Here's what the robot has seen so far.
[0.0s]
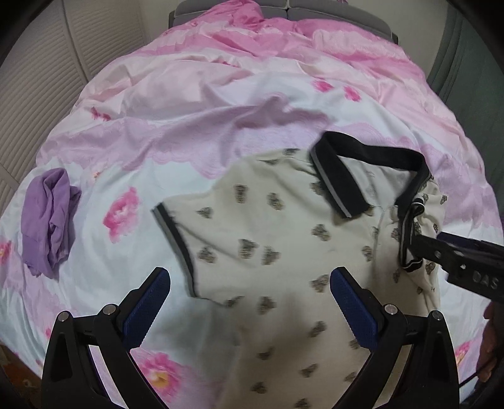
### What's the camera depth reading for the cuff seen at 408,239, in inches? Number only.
7.9

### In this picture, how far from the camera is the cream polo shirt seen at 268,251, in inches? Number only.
7.9

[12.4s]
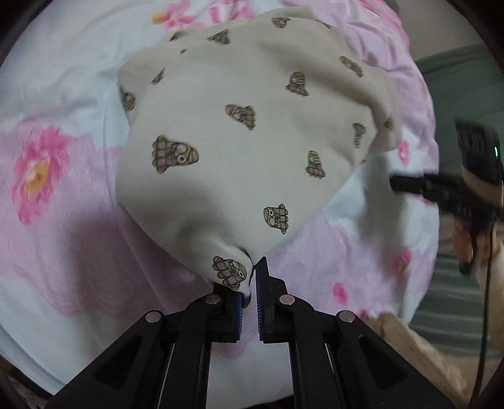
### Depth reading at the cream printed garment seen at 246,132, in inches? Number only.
3.7

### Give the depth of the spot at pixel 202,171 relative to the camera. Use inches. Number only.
3.2

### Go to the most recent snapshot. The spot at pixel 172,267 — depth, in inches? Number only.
4.8

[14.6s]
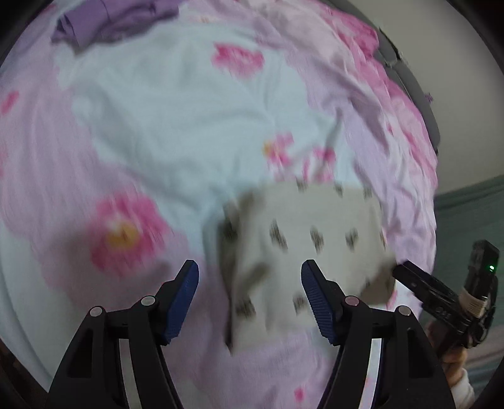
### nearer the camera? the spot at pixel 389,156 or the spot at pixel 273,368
spot at pixel 273,368

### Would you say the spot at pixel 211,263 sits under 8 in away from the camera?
yes

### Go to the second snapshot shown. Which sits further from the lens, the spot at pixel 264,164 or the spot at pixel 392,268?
spot at pixel 392,268

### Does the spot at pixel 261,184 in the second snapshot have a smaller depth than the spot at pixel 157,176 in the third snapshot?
yes

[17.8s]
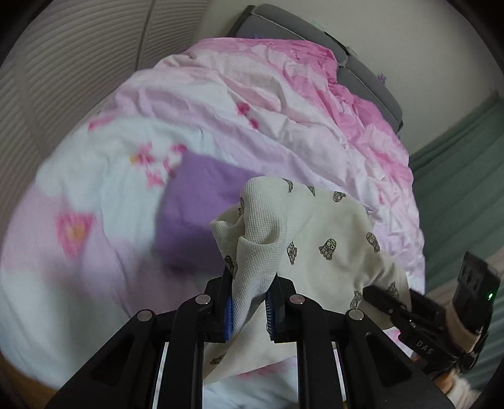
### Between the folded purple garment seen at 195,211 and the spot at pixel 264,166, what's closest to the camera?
folded purple garment seen at 195,211

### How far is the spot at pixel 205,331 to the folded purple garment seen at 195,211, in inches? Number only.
8.9

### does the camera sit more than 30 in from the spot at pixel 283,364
no

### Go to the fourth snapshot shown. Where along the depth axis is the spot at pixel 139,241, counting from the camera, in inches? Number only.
10.9

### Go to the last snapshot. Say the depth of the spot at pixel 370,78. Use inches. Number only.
48.2

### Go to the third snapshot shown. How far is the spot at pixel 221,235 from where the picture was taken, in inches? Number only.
6.6

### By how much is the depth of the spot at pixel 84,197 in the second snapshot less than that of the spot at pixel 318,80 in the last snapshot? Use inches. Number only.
23.7

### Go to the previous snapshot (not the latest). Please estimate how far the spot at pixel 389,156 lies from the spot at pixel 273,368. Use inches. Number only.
15.4

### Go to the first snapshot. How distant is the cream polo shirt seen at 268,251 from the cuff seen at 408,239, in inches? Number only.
7.8

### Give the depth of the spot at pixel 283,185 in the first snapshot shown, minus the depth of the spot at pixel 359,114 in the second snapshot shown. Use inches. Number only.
3.4

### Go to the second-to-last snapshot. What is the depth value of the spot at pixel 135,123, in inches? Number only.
5.4

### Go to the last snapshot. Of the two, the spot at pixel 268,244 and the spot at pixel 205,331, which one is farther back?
spot at pixel 268,244

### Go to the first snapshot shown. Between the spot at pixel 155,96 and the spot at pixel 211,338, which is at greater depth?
spot at pixel 155,96

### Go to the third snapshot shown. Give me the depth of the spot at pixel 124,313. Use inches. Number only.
2.6

